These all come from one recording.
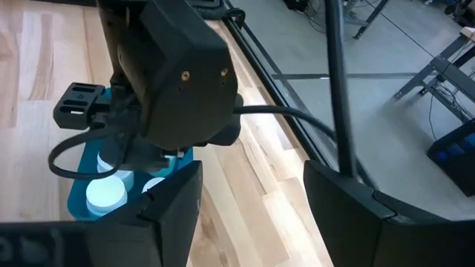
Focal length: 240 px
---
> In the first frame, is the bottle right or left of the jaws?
left
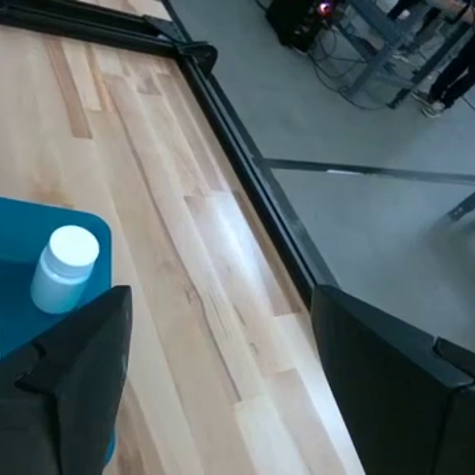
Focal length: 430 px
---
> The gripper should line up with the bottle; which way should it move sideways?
left
